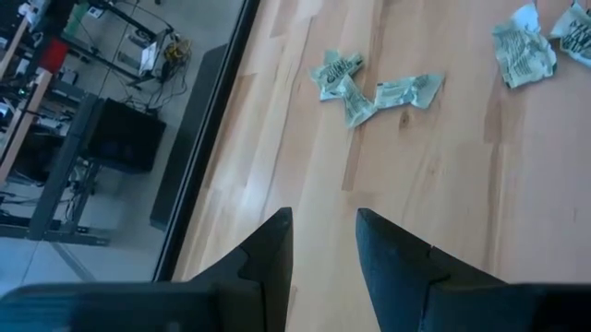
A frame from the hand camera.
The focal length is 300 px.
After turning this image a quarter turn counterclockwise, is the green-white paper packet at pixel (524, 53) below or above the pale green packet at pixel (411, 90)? above
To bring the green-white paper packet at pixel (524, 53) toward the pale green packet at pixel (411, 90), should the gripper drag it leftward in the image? yes
